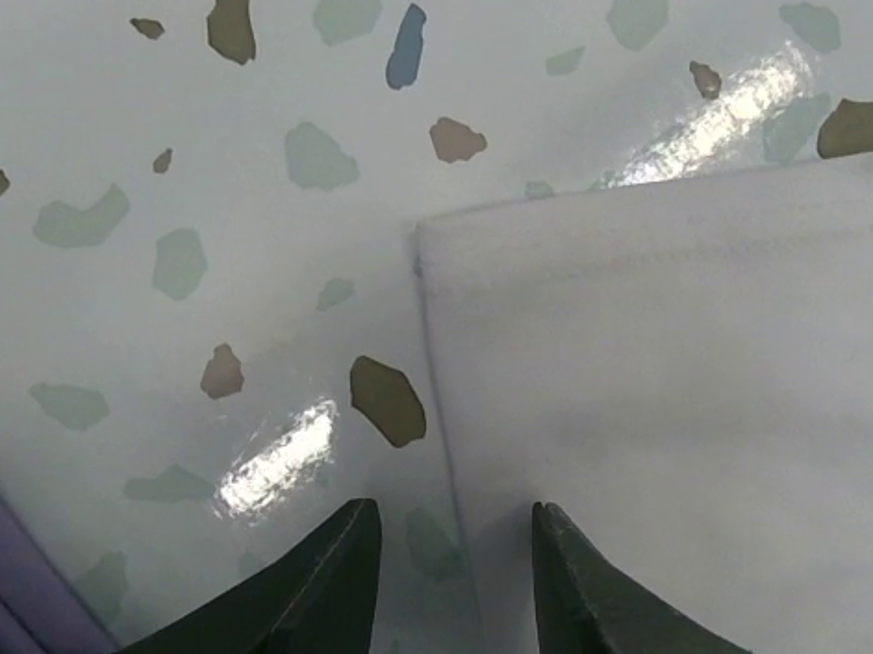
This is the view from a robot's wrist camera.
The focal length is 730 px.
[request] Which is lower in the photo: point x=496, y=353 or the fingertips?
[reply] In the photo, the fingertips appear lower than point x=496, y=353.
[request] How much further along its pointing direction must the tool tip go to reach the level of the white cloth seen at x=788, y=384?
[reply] Around 2.1 cm to go.
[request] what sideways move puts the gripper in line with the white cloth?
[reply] For the white cloth: 7.0 cm right.
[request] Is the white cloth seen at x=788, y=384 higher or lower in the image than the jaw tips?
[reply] In the image, the white cloth seen at x=788, y=384 appears higher than the jaw tips.
